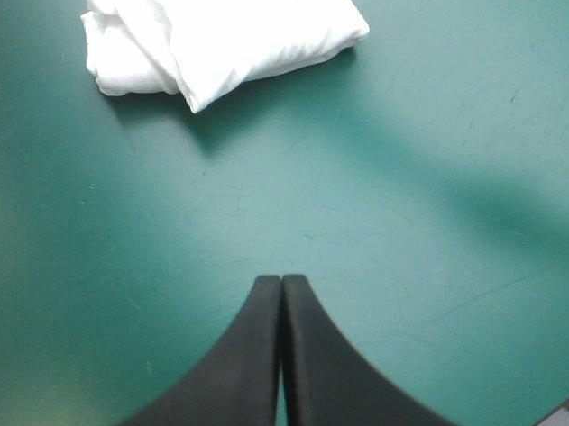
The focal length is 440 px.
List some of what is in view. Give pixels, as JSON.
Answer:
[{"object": "T-shirt", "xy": [222, 41]}]

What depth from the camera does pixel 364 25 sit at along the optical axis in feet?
1.278

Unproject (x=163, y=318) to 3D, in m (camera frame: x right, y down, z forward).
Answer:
(-0.090, 0.078, 0.337)

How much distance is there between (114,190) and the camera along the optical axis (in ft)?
1.183

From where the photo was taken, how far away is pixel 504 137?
0.398 metres

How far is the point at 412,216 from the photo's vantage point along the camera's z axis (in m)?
0.372

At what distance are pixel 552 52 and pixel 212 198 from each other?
35.2 centimetres

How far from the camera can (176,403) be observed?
6.5 centimetres

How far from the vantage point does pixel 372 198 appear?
374mm

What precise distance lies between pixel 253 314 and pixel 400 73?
1.207ft

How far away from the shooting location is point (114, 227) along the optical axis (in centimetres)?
35.2

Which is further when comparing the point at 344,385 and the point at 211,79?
the point at 211,79

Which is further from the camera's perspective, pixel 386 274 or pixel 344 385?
pixel 386 274

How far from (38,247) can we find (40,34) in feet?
0.643

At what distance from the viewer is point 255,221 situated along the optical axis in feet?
1.177

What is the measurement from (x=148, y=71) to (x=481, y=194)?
0.296m

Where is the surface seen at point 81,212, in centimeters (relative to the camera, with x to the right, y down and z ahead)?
(-16.0, -0.1, 35.4)
